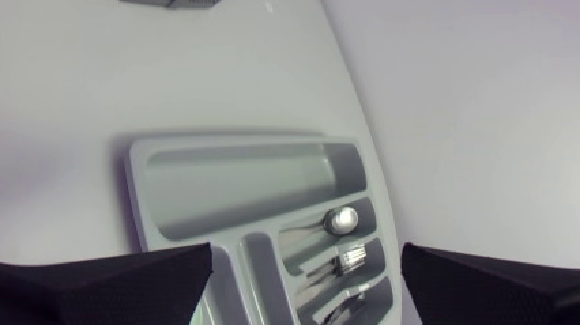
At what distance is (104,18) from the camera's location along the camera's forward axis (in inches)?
9.40

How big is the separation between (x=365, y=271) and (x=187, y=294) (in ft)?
1.37

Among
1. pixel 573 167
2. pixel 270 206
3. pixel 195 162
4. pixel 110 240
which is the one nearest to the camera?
pixel 110 240

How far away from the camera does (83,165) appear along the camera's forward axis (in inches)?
7.97

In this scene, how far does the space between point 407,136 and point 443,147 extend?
87 mm

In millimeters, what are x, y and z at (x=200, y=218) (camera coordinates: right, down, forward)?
(-84, 52, 278)

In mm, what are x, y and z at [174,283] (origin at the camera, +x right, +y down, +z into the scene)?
(-31, 32, 75)

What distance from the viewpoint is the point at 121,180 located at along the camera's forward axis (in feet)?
0.74

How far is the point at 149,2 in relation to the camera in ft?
0.91

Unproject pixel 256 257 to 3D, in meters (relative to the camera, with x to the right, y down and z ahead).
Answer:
(-0.033, 0.092, 0.290)

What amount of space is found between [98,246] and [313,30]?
576mm

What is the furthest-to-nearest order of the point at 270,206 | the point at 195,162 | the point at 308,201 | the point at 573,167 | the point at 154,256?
1. the point at 573,167
2. the point at 308,201
3. the point at 270,206
4. the point at 195,162
5. the point at 154,256

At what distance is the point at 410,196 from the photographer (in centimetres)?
69.8

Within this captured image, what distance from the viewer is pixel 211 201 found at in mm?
295

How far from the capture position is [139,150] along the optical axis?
0.702 ft

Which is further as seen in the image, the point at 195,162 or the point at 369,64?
the point at 369,64

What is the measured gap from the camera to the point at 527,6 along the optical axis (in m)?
0.47

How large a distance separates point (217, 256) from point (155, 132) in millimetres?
125

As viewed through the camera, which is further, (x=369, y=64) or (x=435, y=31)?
(x=369, y=64)

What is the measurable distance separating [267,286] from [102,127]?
0.21 m

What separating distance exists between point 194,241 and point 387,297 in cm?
35.4

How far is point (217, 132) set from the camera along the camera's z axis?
329mm

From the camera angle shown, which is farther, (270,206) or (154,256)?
(270,206)
